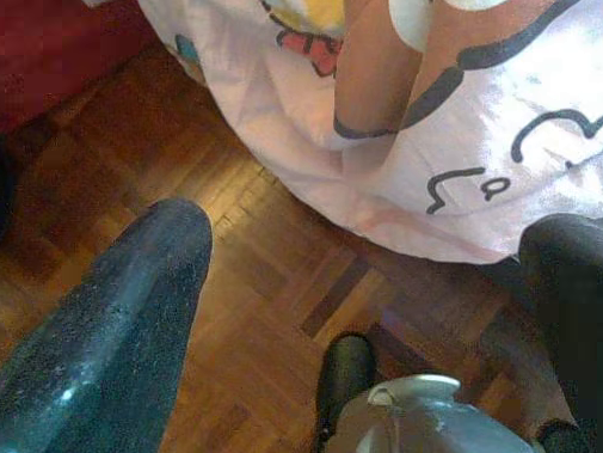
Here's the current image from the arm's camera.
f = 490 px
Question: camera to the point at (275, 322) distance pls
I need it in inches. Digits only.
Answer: 25.0

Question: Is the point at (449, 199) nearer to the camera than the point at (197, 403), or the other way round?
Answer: point at (449, 199)

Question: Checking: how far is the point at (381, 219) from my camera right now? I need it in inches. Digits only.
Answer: 13.5

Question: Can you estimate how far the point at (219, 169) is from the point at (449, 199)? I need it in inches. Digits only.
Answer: 17.5

